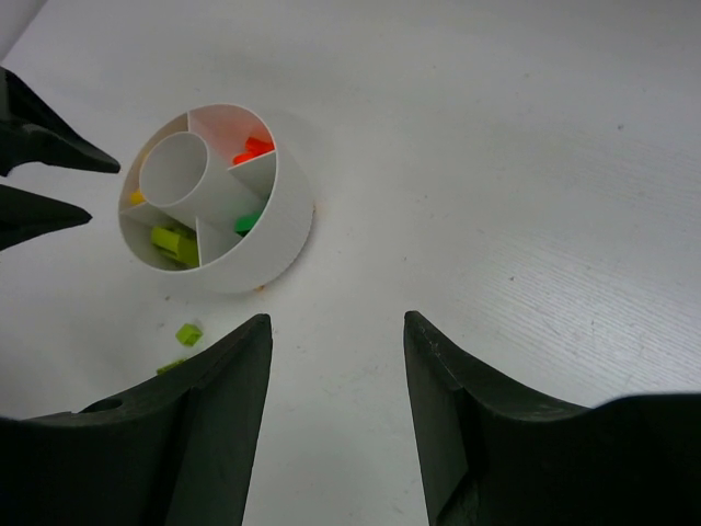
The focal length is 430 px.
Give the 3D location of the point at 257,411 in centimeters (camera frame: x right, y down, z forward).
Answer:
(-2.7, 4.2, 12.5)

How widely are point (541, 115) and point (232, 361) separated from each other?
0.36 metres

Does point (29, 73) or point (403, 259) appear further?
point (29, 73)

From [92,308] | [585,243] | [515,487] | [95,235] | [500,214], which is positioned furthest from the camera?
[95,235]

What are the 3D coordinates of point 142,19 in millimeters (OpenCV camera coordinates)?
(-286, -336, 583)

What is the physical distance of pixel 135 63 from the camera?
0.56 meters

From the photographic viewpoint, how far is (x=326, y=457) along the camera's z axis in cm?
34.0

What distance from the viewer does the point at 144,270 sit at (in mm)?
452

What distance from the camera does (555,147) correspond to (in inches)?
14.07

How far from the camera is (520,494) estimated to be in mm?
54

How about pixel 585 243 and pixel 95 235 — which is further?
pixel 95 235

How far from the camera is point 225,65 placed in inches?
19.96

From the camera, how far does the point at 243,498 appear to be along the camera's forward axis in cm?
10.7

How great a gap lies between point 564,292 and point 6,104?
0.37 metres

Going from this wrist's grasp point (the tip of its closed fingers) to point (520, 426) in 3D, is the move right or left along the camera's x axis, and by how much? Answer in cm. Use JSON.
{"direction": "right", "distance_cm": 2.3}

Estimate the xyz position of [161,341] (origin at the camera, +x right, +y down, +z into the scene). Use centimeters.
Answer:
(-18.6, 7.3, 42.0)

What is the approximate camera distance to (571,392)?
0.990 feet

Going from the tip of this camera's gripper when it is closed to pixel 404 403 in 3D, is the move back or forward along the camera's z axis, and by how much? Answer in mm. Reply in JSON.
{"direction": "forward", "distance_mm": 185}

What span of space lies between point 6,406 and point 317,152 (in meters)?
0.42

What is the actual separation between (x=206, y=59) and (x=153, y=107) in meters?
0.09

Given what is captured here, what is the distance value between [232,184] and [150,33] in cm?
38.0

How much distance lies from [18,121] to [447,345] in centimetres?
26.4

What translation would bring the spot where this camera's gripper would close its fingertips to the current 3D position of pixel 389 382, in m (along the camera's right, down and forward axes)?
(0.034, 0.073, 0.193)

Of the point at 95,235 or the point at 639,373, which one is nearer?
the point at 639,373

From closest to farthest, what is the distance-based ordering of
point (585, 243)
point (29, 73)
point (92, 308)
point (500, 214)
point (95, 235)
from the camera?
point (585, 243) < point (500, 214) < point (92, 308) < point (95, 235) < point (29, 73)

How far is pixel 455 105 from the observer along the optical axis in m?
0.40

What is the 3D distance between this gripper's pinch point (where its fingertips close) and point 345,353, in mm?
218
